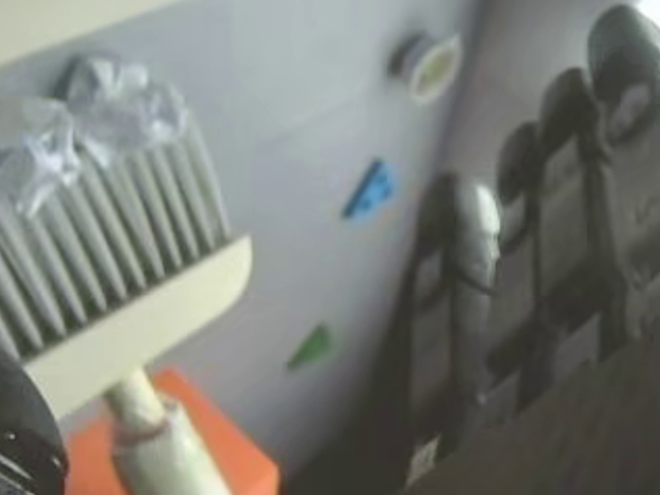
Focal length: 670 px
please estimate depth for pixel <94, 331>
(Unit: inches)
Looks like 12.1 inches.
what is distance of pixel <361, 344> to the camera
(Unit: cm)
71.5 centimeters, roughly.
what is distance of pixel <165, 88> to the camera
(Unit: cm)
Approximately 27.9 centimeters.
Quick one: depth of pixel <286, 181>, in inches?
About 16.4 inches from the camera.
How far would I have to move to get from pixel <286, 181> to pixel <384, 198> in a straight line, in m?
I'd say 0.124 meters.
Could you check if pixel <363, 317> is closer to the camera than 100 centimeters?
Yes.
